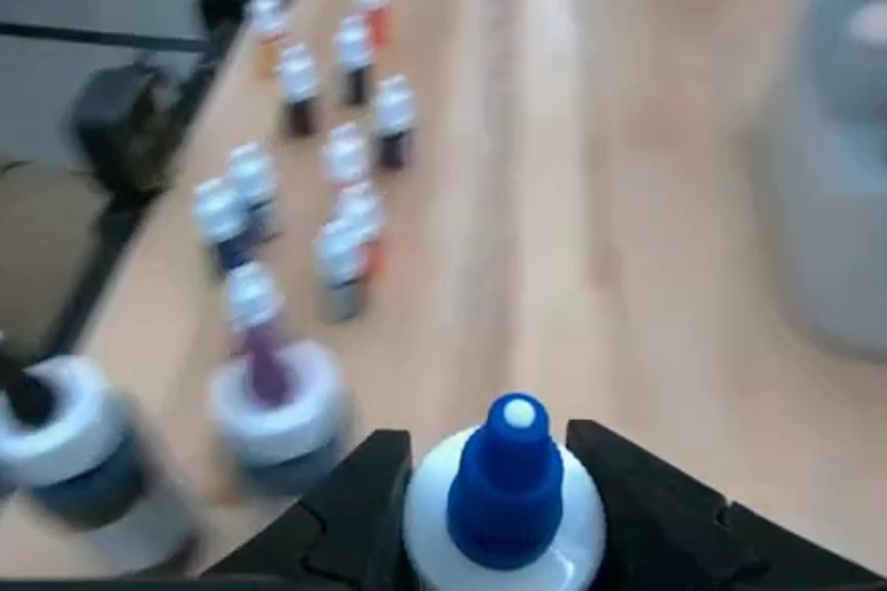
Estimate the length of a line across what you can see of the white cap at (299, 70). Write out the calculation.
Physical size ≈ 2.7 cm
Opposite edges: (299, 45), (299, 99)
Apparent size = 99 - 45 = 54 px
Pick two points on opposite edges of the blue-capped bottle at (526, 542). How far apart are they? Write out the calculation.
Physical size ≈ 2.5 cm
Opposite edges: (404, 542), (603, 542)
Apparent size = 603 - 404 = 199 px
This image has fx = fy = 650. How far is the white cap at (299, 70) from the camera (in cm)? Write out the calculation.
Depth = focal length × physical size / apparent size = 650 × 2.7 / 54 = 32.5 cm
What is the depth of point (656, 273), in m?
0.314
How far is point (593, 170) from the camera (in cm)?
36.0
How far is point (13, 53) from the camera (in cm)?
190.9
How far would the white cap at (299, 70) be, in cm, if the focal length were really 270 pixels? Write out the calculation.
Depth = focal length × physical size / apparent size = 270 × 2.7 / 54 = 13.5 cm
